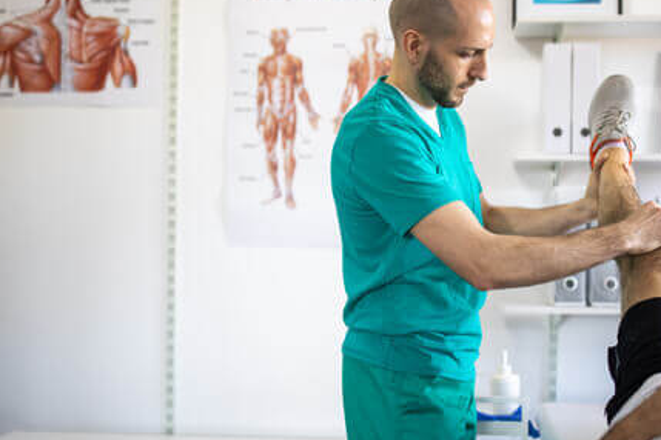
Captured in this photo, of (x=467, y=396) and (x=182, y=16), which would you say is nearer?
(x=467, y=396)

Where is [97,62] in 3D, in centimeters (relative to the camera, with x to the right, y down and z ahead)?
(-71, -49, 250)

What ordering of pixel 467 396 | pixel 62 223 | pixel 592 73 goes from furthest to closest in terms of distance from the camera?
pixel 62 223
pixel 592 73
pixel 467 396

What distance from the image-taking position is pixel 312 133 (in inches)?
94.6

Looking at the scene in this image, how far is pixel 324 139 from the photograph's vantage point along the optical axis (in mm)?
2404

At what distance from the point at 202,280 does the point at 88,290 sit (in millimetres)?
361

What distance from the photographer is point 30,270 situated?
2.53 meters

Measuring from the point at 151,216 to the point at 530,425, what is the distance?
1.27 metres

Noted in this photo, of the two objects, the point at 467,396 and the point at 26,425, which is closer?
the point at 467,396

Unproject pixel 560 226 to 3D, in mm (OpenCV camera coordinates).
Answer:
(496, 15, 1711)

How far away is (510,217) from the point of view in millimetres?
1754

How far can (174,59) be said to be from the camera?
8.07 ft

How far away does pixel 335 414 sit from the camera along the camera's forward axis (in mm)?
2398

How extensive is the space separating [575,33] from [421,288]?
4.09 feet

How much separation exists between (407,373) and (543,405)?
3.18 feet

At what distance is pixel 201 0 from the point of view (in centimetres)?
245

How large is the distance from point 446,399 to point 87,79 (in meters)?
1.65

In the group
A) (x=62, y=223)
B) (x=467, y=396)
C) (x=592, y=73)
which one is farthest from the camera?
(x=62, y=223)

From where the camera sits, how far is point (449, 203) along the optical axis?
4.30 ft

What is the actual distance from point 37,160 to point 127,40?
1.53 feet

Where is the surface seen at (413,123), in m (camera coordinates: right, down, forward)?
(0.15, -0.17, 1.42)

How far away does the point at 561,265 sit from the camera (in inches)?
50.9

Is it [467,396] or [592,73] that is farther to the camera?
[592,73]
